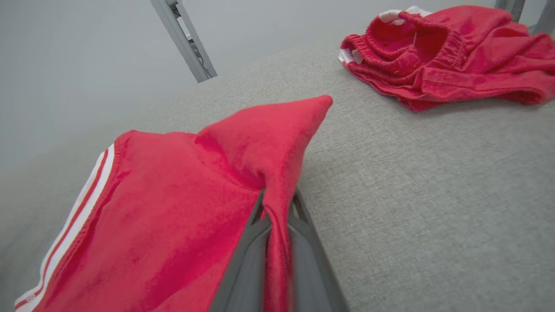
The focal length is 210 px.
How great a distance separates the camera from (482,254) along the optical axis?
0.323ft

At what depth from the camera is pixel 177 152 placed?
170 millimetres

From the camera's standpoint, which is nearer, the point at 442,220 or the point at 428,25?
the point at 442,220

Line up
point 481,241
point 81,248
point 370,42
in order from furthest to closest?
1. point 370,42
2. point 81,248
3. point 481,241

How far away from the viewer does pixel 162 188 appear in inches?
6.11

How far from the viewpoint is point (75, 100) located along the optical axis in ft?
2.068

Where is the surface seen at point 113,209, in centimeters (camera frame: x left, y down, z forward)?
(12.1, 2.7, 15.5)

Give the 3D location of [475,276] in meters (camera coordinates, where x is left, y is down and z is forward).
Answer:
(-0.090, 0.047, 0.093)

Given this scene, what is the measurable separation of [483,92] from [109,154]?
0.314 metres

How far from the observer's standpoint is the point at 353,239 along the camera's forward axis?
0.401ft

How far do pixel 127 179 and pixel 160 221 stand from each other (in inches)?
2.46

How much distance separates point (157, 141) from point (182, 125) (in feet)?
0.332

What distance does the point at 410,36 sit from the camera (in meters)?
0.201

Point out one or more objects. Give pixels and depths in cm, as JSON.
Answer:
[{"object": "crumpled red clothing", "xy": [442, 56], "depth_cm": 15.9}]

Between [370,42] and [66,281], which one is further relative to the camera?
[370,42]

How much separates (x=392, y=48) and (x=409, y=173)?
0.145m

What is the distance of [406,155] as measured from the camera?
0.149 metres

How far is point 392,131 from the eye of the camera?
168mm
